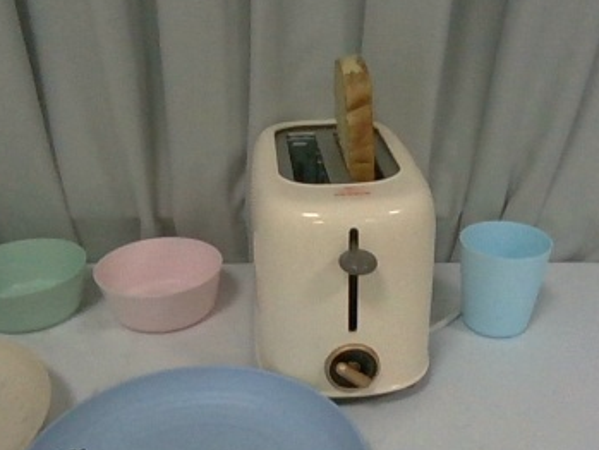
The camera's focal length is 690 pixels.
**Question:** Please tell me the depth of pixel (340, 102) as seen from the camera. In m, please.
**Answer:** The depth is 0.54 m.

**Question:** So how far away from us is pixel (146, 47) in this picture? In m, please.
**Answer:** 0.61 m, roughly.

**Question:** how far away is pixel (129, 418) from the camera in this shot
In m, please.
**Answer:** Around 0.47 m.

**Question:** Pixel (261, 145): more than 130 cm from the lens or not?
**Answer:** no

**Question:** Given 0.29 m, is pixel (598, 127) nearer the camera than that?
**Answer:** no

